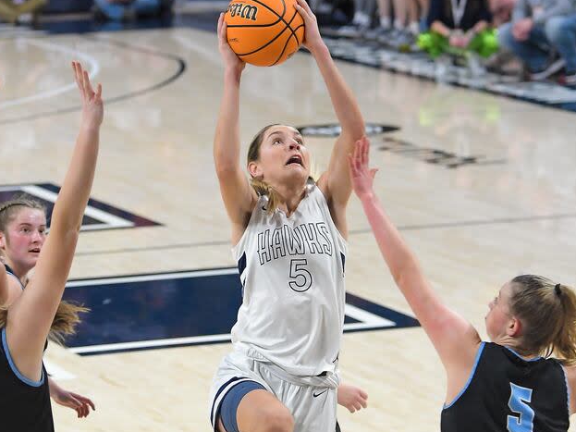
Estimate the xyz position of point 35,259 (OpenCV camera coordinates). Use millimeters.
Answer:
(-885, 152, 4708)

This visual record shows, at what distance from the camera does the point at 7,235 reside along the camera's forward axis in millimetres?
4703

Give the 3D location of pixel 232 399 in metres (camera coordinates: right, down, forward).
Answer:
(-0.18, 0.61, 4.45)

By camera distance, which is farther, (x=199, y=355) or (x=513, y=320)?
(x=199, y=355)

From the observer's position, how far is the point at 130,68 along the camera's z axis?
55.9 ft

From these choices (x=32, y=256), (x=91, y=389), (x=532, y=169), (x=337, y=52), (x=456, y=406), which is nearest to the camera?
(x=456, y=406)

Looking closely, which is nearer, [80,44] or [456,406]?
[456,406]

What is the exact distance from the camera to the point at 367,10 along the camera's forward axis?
63.6ft

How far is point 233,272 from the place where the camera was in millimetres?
8519

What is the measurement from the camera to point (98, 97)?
379 centimetres

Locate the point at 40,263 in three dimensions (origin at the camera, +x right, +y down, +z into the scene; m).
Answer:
(-0.67, 0.13, 3.65)

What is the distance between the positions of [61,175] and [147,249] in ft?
7.96

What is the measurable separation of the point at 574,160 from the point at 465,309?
4366mm

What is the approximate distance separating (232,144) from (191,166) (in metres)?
6.91

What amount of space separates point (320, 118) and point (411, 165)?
7.38 ft

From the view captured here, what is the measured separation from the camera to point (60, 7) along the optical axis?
23576mm

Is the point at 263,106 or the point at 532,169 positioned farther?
the point at 263,106

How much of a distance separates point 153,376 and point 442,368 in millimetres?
1472

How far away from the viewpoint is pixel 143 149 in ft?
40.2

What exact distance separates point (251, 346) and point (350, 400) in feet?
1.64

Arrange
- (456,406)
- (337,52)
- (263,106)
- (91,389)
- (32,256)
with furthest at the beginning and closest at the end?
(337,52) → (263,106) → (91,389) → (32,256) → (456,406)

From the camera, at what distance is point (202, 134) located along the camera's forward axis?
42.3 ft

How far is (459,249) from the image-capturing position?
29.3ft
